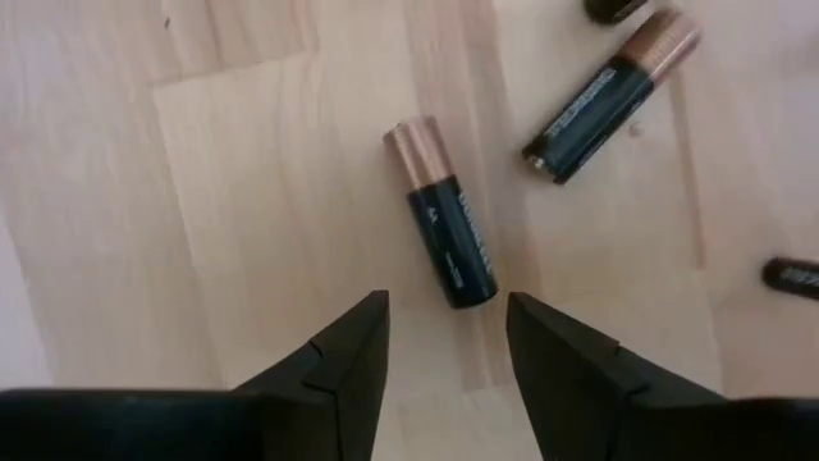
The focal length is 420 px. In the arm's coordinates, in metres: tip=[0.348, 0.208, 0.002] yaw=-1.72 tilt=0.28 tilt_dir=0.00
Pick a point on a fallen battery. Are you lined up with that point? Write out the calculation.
Fallen battery: pixel (442, 250)
Going straight down, the gripper lands at: (453, 303)
Error right in the image ~ -0.003 m
Error up in the image ~ 0.014 m
Image right, in the arm's axes = (cos(yaw), sin(yaw)) = (cos(-1.72), sin(-1.72)) = (-0.149, -0.989)
Image up, in the arm's axes = (-sin(yaw), cos(yaw)) = (0.989, -0.149)
Move = error right * image right + error up * image up = -0.003 * (-0.149, -0.989) + 0.014 * (0.989, -0.149) = (0.014, 0.001) m
Goal = tip + move = (0.348, 0.208) + (0.014, 0.001) = (0.362, 0.209) m
Length of the move = sqrt(0.014**2 + 0.001**2) = 0.014 m
Lined up (within 0.02 m)? 0.014 < 0.02, so yes
